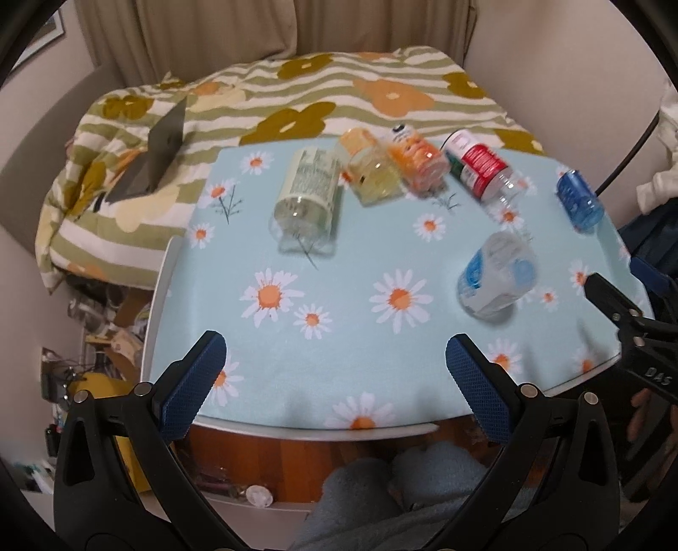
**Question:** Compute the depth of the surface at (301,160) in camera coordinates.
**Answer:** 27.1 centimeters

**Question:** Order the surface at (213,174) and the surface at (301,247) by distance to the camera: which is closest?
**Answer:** the surface at (301,247)

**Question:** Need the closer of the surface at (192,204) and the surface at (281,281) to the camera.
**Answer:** the surface at (281,281)

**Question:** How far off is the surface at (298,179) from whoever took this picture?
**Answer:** 25.5 centimeters

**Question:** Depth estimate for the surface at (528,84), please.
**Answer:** 67.4 centimeters

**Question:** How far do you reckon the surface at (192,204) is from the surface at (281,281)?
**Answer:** 48.2 centimeters

